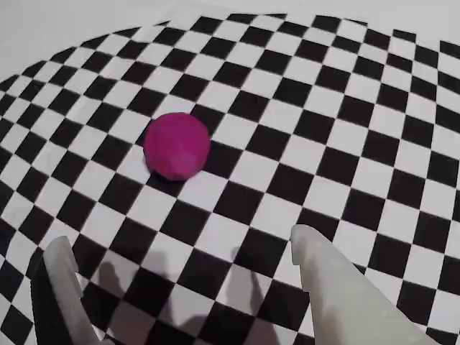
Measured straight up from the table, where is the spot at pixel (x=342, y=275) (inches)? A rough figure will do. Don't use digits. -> Three inches
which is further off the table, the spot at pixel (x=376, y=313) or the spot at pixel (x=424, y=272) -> The spot at pixel (x=376, y=313)
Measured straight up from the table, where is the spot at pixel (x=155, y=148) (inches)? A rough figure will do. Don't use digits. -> One inch
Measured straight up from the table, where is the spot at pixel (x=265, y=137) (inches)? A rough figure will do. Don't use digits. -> Zero inches
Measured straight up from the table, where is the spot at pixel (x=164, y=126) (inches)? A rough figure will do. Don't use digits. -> One inch
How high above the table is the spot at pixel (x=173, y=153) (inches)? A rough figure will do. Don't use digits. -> One inch
